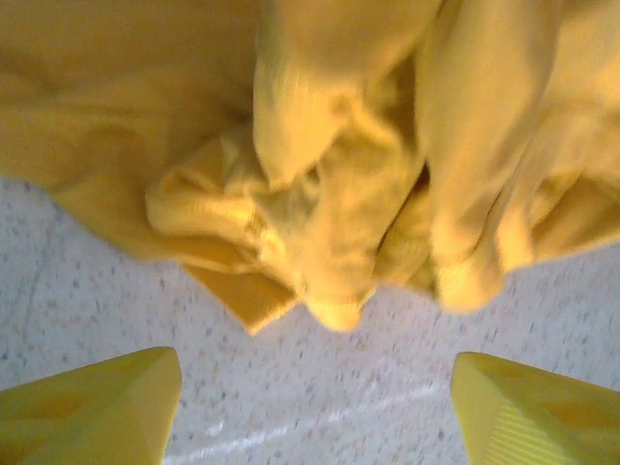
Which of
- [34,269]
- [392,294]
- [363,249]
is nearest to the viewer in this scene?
[363,249]

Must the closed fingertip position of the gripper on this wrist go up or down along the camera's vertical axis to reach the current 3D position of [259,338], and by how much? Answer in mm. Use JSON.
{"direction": "down", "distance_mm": 24}

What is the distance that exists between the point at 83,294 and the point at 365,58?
0.570 feet

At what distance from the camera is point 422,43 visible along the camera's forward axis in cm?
10.7

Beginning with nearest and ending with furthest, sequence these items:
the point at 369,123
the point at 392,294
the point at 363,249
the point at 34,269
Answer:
the point at 369,123 → the point at 363,249 → the point at 34,269 → the point at 392,294

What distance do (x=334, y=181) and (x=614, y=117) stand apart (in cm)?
12.8

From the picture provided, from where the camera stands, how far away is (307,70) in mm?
104

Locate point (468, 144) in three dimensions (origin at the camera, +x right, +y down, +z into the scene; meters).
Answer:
(0.046, -0.025, 0.108)

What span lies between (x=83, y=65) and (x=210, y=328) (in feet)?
0.483

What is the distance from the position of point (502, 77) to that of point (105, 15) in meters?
0.190

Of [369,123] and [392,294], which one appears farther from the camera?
[392,294]

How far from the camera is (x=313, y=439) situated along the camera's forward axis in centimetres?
21.1

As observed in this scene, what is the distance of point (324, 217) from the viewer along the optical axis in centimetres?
14.2

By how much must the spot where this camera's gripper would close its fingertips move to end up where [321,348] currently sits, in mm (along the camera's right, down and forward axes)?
(5, 32, 122)

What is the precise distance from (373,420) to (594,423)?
0.174 metres

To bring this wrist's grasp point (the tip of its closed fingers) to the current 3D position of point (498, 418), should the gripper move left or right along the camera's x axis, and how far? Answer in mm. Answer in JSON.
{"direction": "right", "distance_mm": 35}

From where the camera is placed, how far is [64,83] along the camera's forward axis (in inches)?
7.09

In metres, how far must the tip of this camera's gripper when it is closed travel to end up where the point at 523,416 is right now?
0.046

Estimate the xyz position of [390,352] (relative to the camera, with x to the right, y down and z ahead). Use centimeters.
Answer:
(4.8, 7.2, 22.4)

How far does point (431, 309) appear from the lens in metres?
0.232

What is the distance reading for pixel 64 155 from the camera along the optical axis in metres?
0.175

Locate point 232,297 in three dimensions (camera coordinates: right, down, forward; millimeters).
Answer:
(-40, 35, 198)

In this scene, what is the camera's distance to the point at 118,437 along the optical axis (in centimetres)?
6.7

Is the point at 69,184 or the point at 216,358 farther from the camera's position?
the point at 216,358

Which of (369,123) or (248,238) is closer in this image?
(369,123)

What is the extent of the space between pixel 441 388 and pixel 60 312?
0.713 feet

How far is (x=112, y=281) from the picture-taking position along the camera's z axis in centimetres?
19.2
